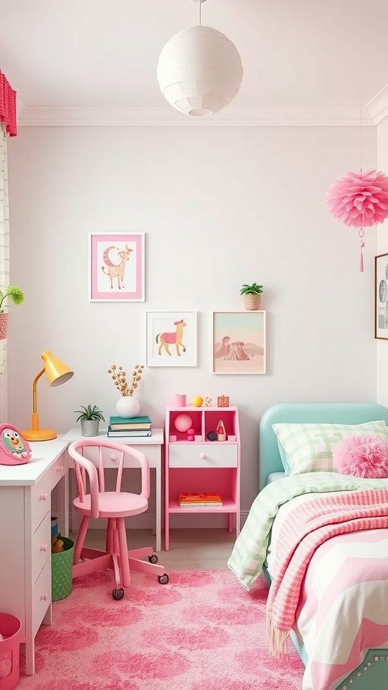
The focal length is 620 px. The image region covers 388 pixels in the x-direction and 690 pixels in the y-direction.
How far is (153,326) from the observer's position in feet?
13.5

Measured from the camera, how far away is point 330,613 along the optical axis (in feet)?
6.98

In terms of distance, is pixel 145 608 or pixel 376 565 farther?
pixel 145 608

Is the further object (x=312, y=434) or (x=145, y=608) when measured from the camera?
(x=312, y=434)

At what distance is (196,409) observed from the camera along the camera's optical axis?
3.91m

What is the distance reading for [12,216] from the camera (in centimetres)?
408

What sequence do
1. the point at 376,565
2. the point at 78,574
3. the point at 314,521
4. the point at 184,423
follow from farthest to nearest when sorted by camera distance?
the point at 184,423
the point at 78,574
the point at 314,521
the point at 376,565

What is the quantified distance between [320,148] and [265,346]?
1359 millimetres

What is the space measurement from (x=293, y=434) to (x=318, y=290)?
1028mm

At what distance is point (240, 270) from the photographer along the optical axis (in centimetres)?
413

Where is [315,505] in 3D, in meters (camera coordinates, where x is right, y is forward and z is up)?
(0.54, 2.77, -0.71)

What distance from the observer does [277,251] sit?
4.14 meters

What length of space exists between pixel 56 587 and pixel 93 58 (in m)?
2.73

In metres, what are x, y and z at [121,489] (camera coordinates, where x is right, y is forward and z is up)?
(-0.48, 4.16, -0.97)

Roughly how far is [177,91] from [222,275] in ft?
6.44

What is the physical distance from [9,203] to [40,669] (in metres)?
2.78

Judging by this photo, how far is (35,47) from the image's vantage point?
3.15 metres

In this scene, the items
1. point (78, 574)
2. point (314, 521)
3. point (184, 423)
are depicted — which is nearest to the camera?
point (314, 521)

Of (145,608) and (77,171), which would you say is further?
(77,171)

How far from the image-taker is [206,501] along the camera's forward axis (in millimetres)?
3859

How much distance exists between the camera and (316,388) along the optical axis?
4168 mm

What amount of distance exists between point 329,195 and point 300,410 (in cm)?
153

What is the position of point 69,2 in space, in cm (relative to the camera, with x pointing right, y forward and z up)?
(-54, 269, 148)
